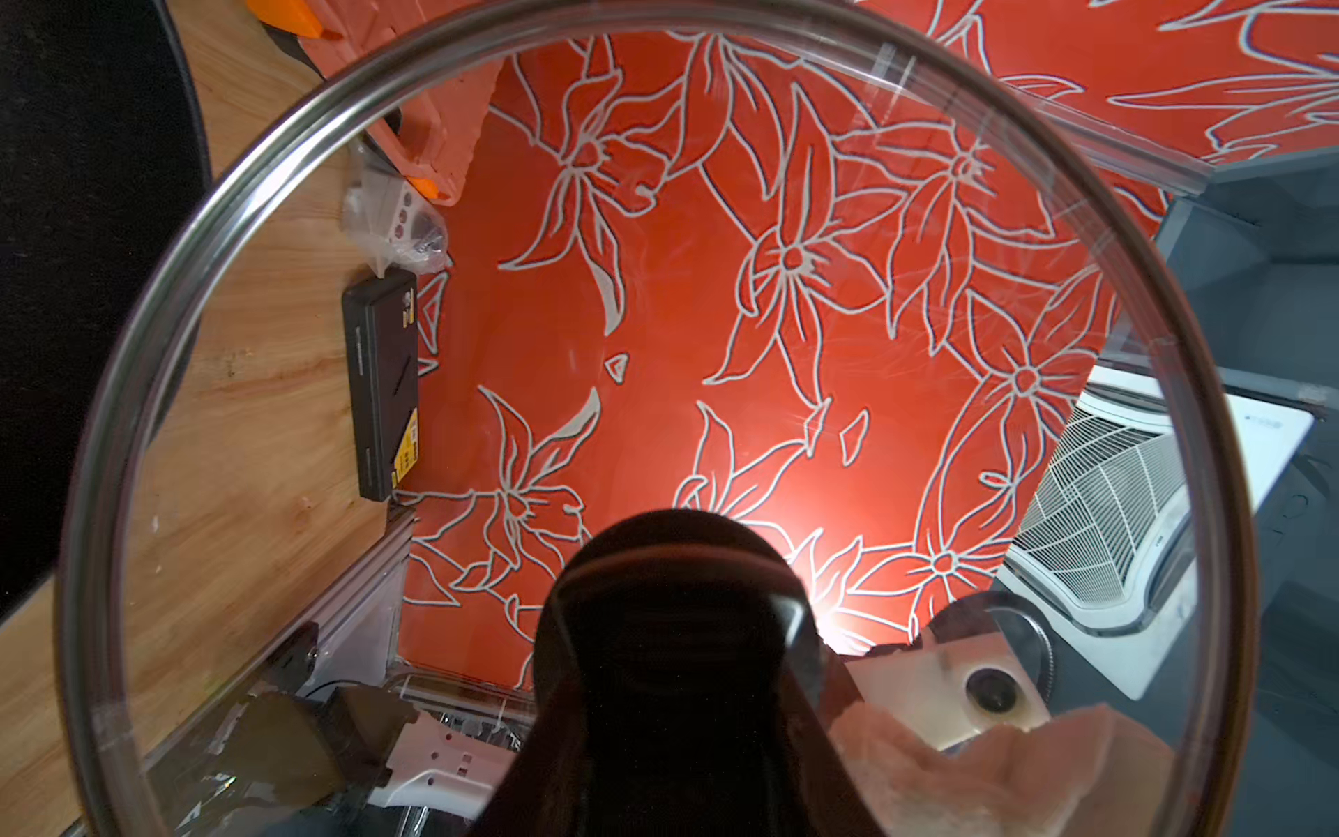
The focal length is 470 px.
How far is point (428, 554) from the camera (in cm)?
75.0
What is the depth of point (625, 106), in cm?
60.1
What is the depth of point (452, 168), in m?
0.463
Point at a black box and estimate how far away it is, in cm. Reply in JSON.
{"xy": [379, 303], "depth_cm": 45.7}
